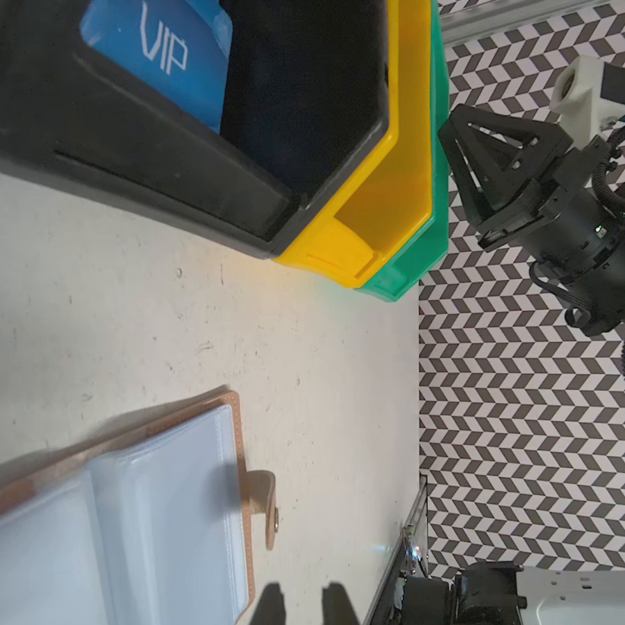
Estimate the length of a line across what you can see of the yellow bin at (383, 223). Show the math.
True span ≈ 16.7 cm
Edge pixels: (337, 282), (430, 20)
Apparent span = √((430 − 337)² + (282 − 20)²) = 278 px
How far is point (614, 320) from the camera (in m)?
0.337
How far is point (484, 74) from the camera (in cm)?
74.3
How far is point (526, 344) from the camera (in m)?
0.754
